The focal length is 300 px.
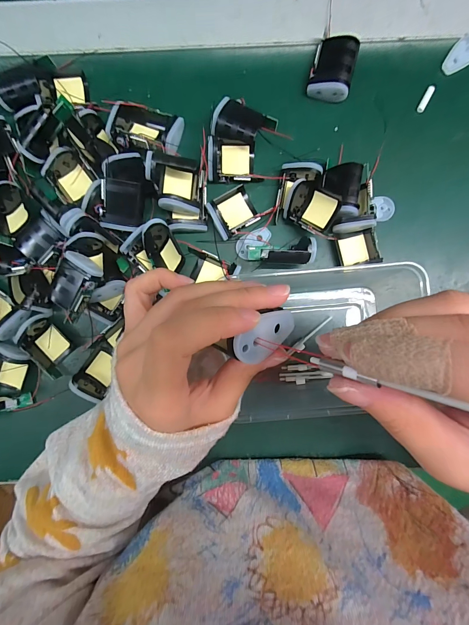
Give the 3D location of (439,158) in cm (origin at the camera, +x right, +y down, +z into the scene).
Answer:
(19.0, -14.3, 27.9)

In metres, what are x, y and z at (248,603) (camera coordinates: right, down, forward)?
(0.008, 0.168, 0.174)

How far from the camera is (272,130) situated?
278 millimetres

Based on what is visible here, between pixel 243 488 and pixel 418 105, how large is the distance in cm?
37.1

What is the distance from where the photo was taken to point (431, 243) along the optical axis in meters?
0.28

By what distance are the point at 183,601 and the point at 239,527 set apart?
0.06 metres

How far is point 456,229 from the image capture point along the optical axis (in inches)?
11.16

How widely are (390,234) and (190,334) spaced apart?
248mm

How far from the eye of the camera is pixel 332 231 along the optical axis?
10.78 inches

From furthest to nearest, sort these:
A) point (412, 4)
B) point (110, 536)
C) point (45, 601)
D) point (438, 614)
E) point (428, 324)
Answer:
point (412, 4)
point (110, 536)
point (45, 601)
point (438, 614)
point (428, 324)

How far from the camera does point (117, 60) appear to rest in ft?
0.92

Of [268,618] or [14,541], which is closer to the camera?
[268,618]

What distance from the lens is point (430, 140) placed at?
28.0cm

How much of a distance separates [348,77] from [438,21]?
0.357 feet

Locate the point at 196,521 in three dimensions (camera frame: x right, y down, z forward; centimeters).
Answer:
(-2.8, 15.4, 22.1)

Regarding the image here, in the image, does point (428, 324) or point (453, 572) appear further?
point (453, 572)

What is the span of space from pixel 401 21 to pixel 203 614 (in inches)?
18.80

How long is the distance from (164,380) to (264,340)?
0.05 metres

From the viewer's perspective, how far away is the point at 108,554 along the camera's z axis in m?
0.24

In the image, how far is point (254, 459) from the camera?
28.0cm

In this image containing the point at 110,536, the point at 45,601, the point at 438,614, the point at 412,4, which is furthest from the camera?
the point at 412,4

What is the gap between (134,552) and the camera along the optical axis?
0.22m

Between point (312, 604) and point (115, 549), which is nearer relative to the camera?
point (312, 604)
